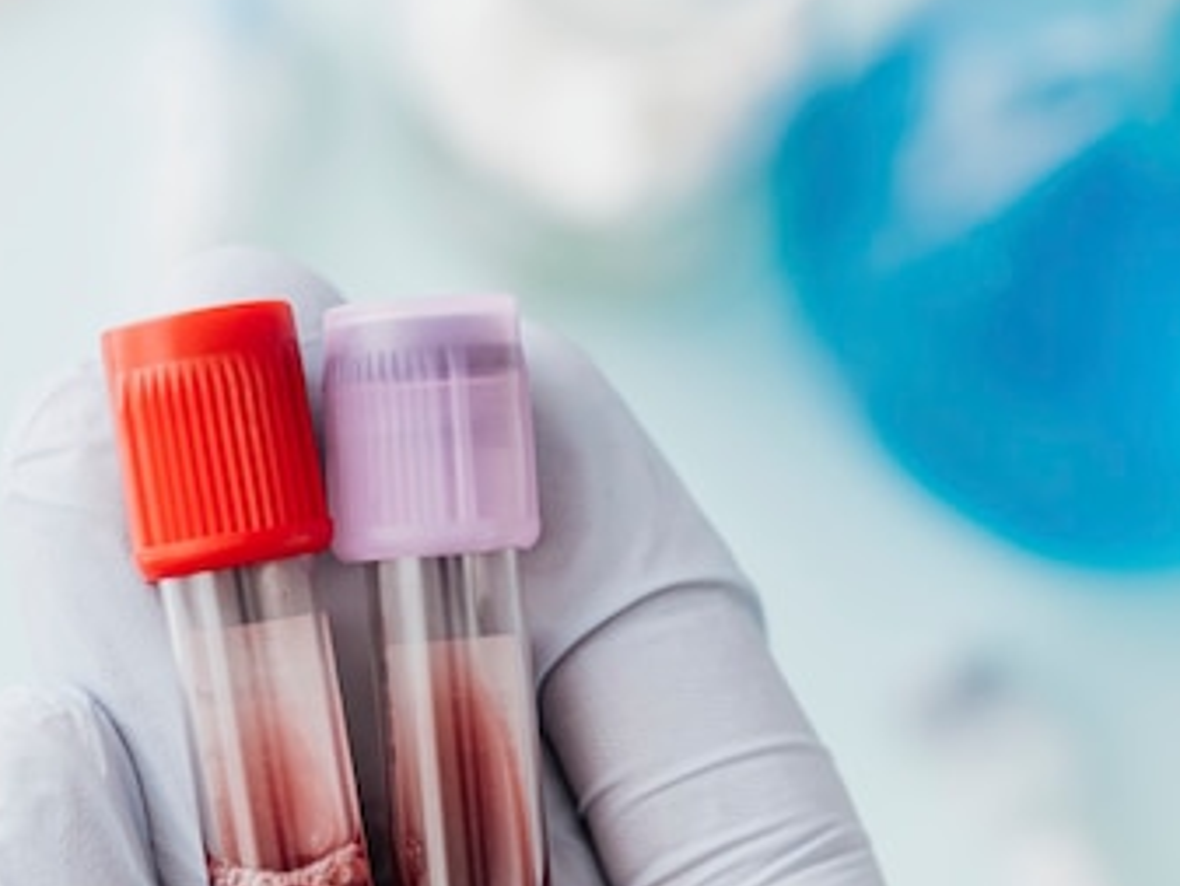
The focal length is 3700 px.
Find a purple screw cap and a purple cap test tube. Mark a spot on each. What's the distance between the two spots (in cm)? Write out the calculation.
Purple screw cap: at (428, 428), depth ≈ 28.2 cm
Purple cap test tube: at (460, 789), depth ≈ 28.6 cm
Offset in the image plane ≈ 2.8 cm
Depth offset = 28.6 - 28.2 = 0.4 cm
Total distance = √(offset in the image plane² + depth offset²) = √(2.8² + 0.4²) = 2.8 cm
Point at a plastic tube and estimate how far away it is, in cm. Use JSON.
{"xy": [274, 807], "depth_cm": 28.3}
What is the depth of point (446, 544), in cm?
28.4
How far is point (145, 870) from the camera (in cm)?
30.1
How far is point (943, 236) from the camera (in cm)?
36.5
